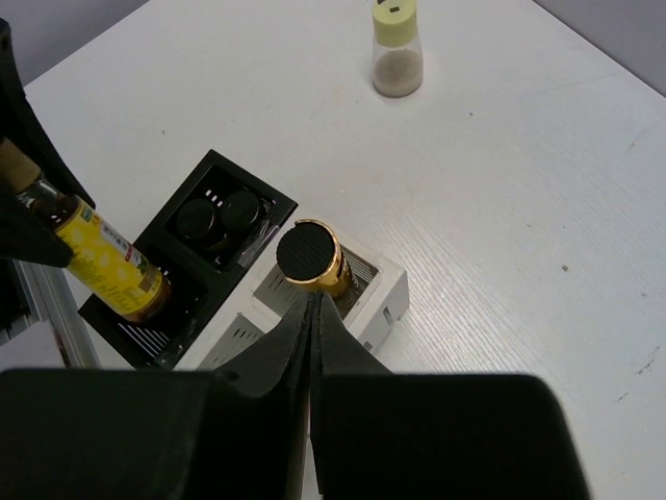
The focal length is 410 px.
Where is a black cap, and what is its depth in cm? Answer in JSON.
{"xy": [306, 249], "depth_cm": 25.8}
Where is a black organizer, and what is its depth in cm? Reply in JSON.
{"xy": [204, 278], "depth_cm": 34.0}
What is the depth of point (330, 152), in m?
0.51
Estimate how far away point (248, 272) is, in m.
0.34
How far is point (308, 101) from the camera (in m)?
0.54
